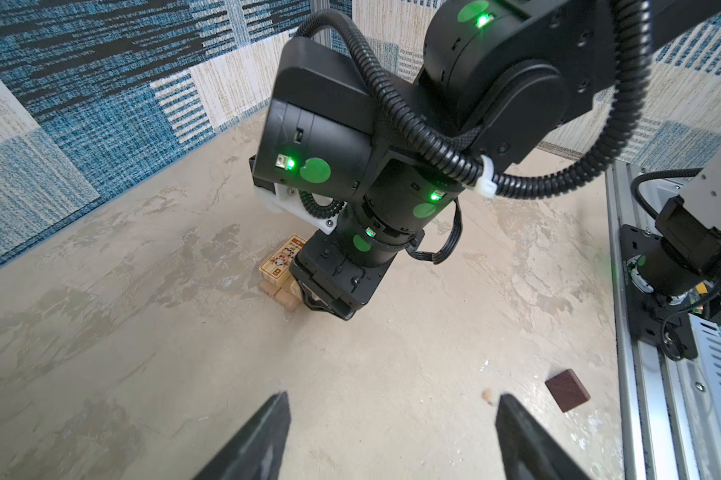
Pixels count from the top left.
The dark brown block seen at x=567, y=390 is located 307mm from the end effector's fingertips.
